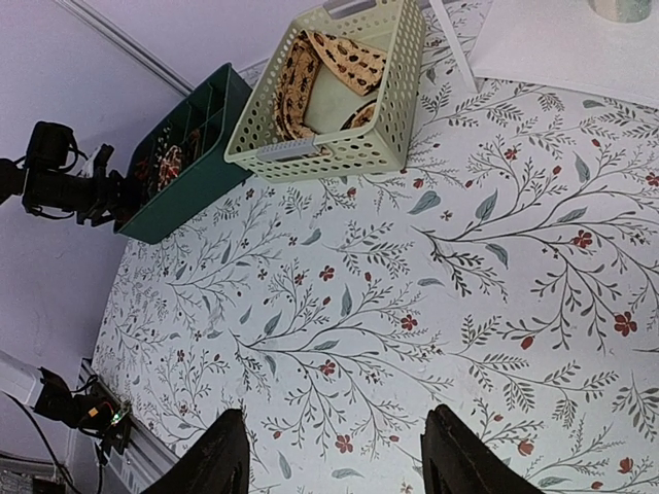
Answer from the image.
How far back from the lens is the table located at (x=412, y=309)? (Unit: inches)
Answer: 11.6 inches
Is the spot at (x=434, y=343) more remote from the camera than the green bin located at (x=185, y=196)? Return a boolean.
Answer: false
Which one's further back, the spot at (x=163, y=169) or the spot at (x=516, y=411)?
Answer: the spot at (x=163, y=169)
